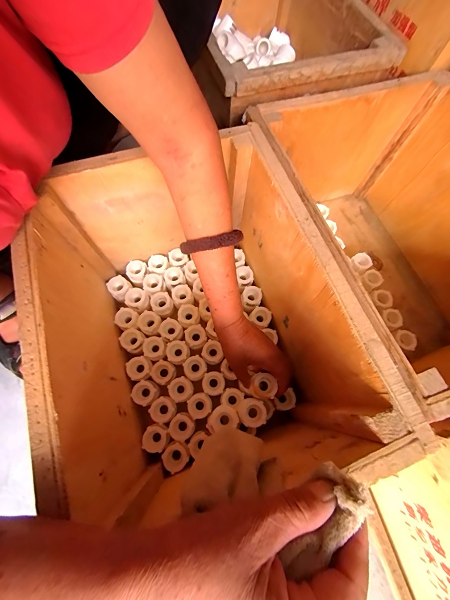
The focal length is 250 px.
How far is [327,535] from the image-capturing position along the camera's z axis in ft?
0.51

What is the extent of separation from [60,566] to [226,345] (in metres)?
0.25

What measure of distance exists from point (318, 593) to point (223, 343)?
25.1 centimetres

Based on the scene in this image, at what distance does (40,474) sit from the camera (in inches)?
7.59

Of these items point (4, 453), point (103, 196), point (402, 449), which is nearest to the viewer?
point (402, 449)

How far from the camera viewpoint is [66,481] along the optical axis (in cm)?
19.5

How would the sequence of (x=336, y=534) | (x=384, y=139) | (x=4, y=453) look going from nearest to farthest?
(x=336, y=534) → (x=4, y=453) → (x=384, y=139)

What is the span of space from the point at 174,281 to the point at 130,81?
1.058 ft

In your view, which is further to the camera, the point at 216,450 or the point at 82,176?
the point at 82,176

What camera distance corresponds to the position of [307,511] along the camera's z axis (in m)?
0.15

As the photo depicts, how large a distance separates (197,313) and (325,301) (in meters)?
0.25

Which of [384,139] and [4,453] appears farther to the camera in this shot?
[384,139]

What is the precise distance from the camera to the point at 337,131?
1.392ft

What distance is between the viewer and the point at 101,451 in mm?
265

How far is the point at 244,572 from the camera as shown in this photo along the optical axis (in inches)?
5.20

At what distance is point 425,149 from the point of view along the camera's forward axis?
46.3 cm

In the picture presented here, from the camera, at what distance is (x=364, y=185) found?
1.961ft

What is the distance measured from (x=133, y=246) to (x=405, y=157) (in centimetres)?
55.2

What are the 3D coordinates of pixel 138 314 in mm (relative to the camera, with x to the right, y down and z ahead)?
(-158, 26, 463)

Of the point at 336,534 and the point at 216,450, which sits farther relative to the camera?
the point at 216,450

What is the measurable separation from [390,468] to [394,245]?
1.715 feet

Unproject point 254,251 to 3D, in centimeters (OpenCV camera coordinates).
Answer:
(5.3, -8.7, 45.1)

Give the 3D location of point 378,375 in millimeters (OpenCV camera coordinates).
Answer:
(139, 68, 230)
